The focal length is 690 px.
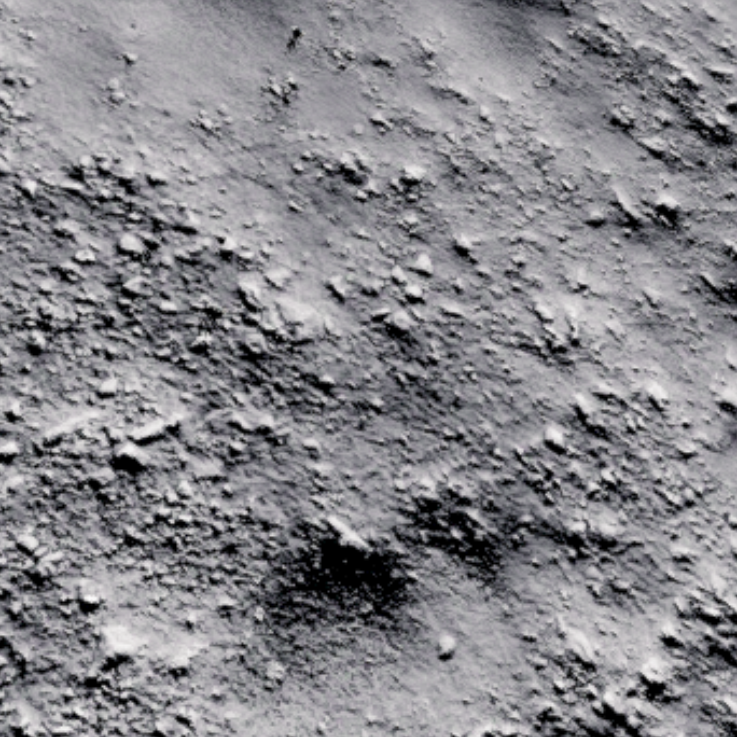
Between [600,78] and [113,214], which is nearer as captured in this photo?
[113,214]

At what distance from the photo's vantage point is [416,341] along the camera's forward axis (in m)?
2.43

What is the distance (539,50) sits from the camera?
135 inches

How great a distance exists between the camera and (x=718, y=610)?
8.21ft

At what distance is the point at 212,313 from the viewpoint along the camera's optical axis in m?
2.12

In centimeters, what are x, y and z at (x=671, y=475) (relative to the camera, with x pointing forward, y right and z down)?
(266, 103, 35)

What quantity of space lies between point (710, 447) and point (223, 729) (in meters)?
2.00

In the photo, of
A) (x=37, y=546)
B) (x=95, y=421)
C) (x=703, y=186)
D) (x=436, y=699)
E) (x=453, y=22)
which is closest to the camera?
(x=37, y=546)

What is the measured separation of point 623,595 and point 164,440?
150 centimetres

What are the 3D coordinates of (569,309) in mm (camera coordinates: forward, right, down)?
(2799, 756, -247)

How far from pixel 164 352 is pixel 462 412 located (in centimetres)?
100

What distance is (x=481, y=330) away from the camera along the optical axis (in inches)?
101

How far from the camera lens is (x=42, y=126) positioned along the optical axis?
2105 mm

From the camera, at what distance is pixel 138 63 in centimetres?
237

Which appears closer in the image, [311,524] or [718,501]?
[311,524]

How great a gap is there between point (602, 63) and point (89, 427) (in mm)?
3158

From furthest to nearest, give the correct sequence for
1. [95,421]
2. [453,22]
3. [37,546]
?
[453,22] > [95,421] > [37,546]

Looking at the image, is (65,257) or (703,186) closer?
(65,257)

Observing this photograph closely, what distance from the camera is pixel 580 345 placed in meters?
2.74

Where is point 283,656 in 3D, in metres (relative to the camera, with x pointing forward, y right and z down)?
(1.85, -0.23, 0.72)

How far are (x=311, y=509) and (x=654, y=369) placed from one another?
1.54 metres

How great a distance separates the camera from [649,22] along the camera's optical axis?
3.96 meters

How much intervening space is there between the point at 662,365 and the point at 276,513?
170cm
